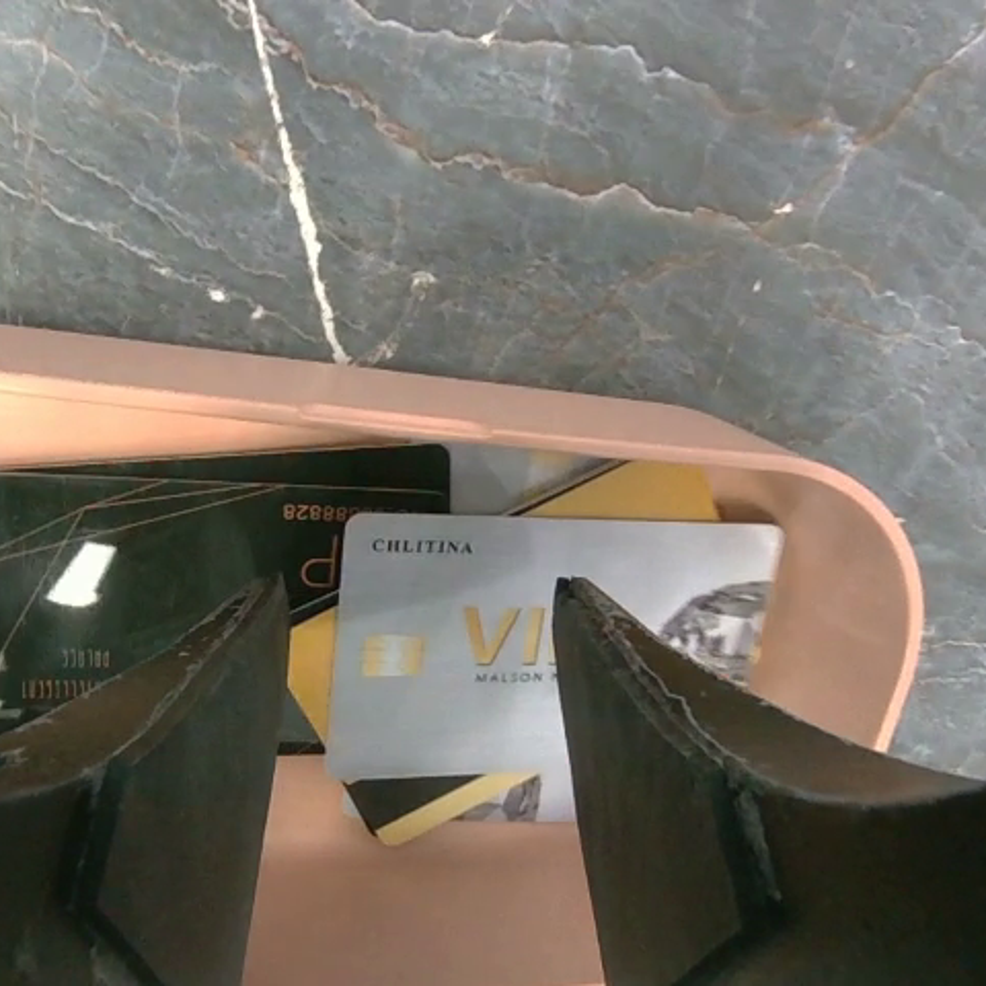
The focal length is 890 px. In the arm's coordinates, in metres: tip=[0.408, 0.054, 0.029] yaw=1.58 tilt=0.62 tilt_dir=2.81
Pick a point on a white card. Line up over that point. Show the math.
White card: pixel (442, 687)
Where the gripper would land: (407, 574)
Gap right in the picture ≈ 0.007 m
Gap up in the picture ≈ -0.024 m
Picture right, in the arm's axes = (cos(yaw), sin(yaw)) = (cos(1.58), sin(1.58)) = (-0.009, 1.000)
Picture up, in the arm's axes = (-sin(yaw), cos(yaw)) = (-1.000, -0.009)
Move = gap right · picture right + gap up · picture up = 0.007 · (-0.009, 1.000) + (-0.024) · (-1.000, -0.009) = (0.024, 0.007) m
Goal = tip + move = (0.408, 0.054) + (0.024, 0.007) = (0.432, 0.061) m
Distance to move = √(0.024² + 0.007²) = 0.025 m
Already lined up (within 0.02 m)? 0.025 ≥ 0.02, so no
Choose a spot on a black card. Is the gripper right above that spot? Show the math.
Black card: pixel (85, 555)
Where the gripper would land: (407, 574)
Gap right in the picture ≈ -0.054 m
Gap up in the picture ≈ 0.005 m
Picture right, in the arm's axes = (cos(yaw), sin(yaw)) = (cos(1.58), sin(1.58)) = (-0.009, 1.000)
Picture up, in the arm's axes = (-sin(yaw), cos(yaw)) = (-1.000, -0.009)
Move = gap right · picture right + gap up · picture up = -0.054 · (-0.009, 1.000) + 0.005 · (-1.000, -0.009) = (-0.005, -0.054) m
Goal = tip + move = (0.408, 0.054) + (-0.005, -0.054) = (0.403, 0.000) m
Distance to move = √((-0.005)² + (-0.054)²) = 0.054 m
Lined up (within 0.02 m)? 0.054 ≥ 0.02, so no
